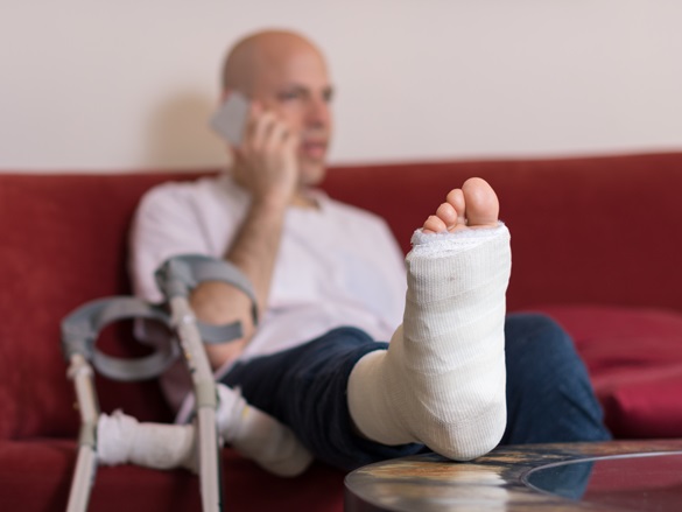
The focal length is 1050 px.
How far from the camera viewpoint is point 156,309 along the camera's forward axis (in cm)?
144

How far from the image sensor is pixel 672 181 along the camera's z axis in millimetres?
2065

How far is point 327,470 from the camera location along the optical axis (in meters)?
1.27

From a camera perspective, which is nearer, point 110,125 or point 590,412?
point 590,412

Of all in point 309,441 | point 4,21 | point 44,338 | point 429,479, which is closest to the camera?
point 429,479

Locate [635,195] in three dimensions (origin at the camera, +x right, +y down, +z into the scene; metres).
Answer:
(0.58, -0.12, 2.06)

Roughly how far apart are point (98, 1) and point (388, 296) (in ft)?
3.13

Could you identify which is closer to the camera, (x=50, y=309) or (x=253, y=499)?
(x=253, y=499)

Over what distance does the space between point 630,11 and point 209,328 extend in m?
1.48

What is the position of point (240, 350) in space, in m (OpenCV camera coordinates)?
(-0.16, 0.15, 1.63)

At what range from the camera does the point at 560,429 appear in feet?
3.88

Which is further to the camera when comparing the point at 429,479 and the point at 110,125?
the point at 110,125

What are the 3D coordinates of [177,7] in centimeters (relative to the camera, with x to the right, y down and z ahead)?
(-37, -56, 236)

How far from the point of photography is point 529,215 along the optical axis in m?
2.07

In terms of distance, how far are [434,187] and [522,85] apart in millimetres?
498

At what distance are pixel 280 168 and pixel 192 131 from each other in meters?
0.53

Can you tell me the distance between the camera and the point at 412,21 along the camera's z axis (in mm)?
2443

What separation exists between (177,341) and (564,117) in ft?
4.37

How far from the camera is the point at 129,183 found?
77.4 inches

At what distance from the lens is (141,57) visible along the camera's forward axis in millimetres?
2334

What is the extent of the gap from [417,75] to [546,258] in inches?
24.3

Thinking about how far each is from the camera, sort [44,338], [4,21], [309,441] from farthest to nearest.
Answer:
1. [4,21]
2. [44,338]
3. [309,441]

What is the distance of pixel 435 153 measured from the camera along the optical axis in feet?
8.02
